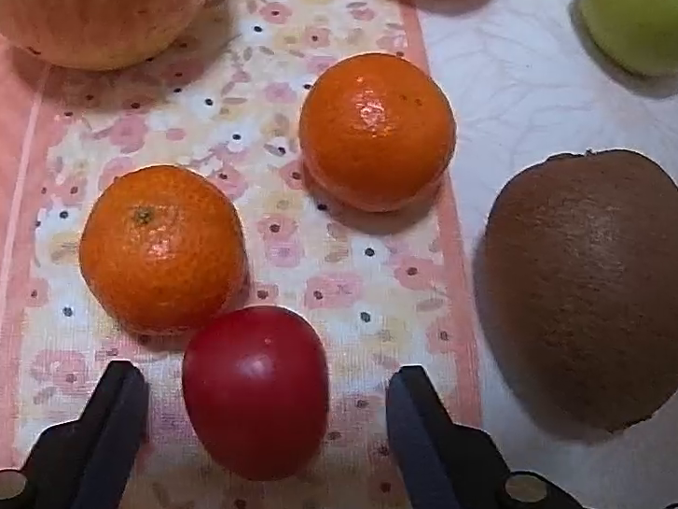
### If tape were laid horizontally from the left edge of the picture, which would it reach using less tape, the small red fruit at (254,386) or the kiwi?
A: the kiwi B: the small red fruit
B: the small red fruit

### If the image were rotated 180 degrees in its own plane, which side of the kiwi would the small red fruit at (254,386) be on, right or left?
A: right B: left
A: right

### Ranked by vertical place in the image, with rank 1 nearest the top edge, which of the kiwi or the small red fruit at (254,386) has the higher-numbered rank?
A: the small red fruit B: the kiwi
A: the small red fruit

